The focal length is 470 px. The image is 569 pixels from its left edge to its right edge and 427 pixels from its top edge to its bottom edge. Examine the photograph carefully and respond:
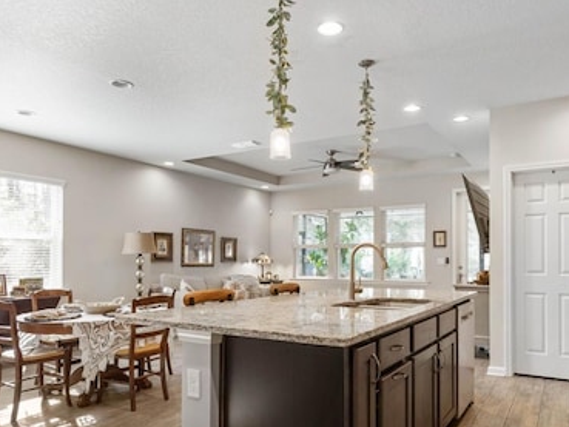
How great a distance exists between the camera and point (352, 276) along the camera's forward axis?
3.11 m

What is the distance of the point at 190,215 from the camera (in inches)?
326

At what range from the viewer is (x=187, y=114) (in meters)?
5.03

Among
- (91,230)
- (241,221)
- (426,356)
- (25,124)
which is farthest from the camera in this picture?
(241,221)

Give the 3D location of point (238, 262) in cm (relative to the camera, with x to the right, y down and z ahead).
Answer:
(-93, 102, 941)

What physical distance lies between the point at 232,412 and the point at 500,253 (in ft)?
11.7

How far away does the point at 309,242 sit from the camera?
32.7 feet

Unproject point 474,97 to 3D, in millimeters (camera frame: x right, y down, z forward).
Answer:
(1767, -1062, 4439)

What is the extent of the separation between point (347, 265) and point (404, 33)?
21.4 feet

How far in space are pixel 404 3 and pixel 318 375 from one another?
224cm

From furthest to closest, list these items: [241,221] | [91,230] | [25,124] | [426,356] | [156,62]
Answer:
[241,221], [91,230], [25,124], [156,62], [426,356]

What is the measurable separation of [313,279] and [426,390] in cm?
736

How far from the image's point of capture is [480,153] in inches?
261

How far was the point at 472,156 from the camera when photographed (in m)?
6.83

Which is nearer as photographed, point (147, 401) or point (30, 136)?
point (147, 401)

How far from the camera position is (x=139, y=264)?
7114 millimetres

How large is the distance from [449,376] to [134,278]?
537 centimetres

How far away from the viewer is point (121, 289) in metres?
6.88

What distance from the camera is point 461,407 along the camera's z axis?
3223 millimetres

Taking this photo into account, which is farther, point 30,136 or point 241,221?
point 241,221

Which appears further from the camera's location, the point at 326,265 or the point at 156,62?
the point at 326,265

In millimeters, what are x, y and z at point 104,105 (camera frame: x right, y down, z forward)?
(-1762, -1039, 4731)

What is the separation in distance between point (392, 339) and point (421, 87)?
9.21ft
